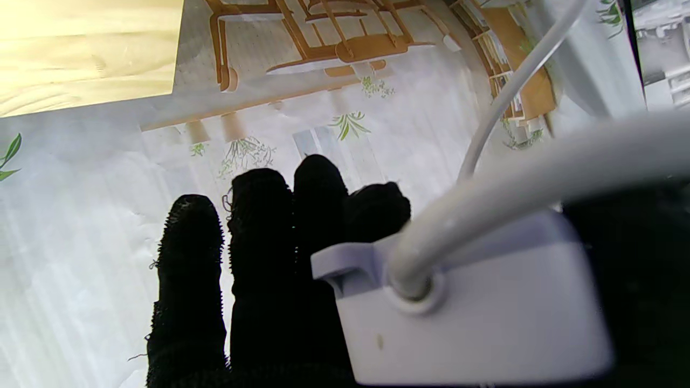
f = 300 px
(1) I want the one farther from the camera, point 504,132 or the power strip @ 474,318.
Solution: point 504,132
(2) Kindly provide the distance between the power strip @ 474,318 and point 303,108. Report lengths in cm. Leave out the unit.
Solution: 54.3
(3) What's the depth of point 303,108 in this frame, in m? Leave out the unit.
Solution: 0.556
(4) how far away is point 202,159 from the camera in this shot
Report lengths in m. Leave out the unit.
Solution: 0.489
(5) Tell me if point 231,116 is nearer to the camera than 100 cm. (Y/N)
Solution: Y.
